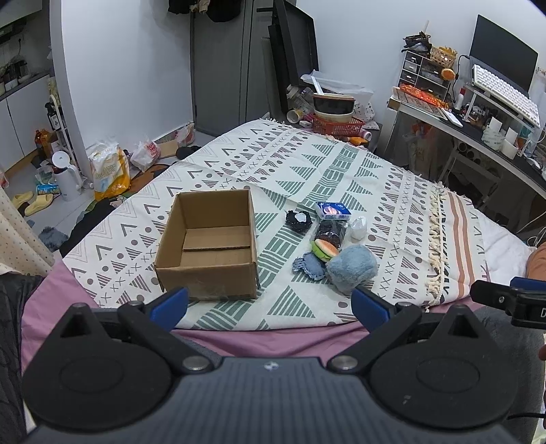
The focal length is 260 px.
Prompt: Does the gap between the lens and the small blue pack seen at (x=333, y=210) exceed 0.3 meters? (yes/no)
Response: yes

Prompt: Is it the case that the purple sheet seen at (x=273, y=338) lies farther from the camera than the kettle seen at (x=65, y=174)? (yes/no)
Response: no

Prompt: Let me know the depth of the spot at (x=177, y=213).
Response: roughly 0.486 meters

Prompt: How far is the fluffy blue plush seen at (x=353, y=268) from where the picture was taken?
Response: roughly 0.404 meters

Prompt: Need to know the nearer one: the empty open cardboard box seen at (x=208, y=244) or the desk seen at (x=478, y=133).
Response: the empty open cardboard box

